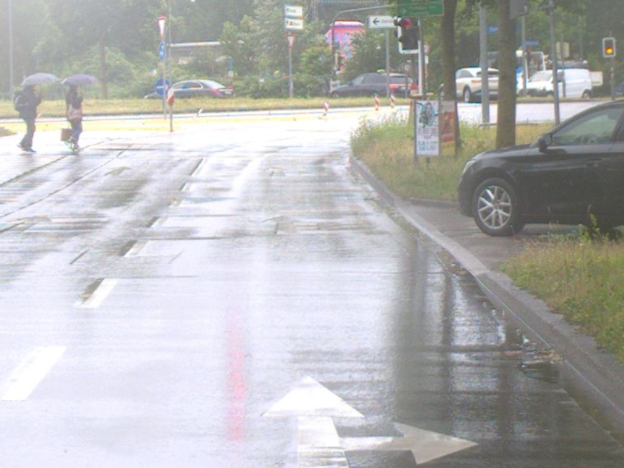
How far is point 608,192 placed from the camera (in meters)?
13.6

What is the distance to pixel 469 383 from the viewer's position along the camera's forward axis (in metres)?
44.2

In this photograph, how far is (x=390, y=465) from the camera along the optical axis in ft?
39.0

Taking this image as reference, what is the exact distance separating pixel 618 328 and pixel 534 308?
11.2 ft

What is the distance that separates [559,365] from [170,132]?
6245 cm

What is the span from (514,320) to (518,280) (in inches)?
94.3

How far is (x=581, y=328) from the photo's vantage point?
17633mm

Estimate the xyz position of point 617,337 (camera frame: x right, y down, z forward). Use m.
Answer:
(1.79, 0.61, 16.46)

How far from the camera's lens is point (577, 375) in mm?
15945

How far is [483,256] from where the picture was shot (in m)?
26.4

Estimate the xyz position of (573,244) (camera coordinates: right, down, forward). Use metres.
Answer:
(2.08, 0.08, 22.31)

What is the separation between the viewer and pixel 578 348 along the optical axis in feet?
56.0

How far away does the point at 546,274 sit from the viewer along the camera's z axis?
70.6 feet

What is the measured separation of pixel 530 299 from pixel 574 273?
837 mm

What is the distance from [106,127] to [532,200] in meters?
50.9

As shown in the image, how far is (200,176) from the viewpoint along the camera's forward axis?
78183 mm

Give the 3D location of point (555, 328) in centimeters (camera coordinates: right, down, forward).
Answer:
(159, 61, 1833)
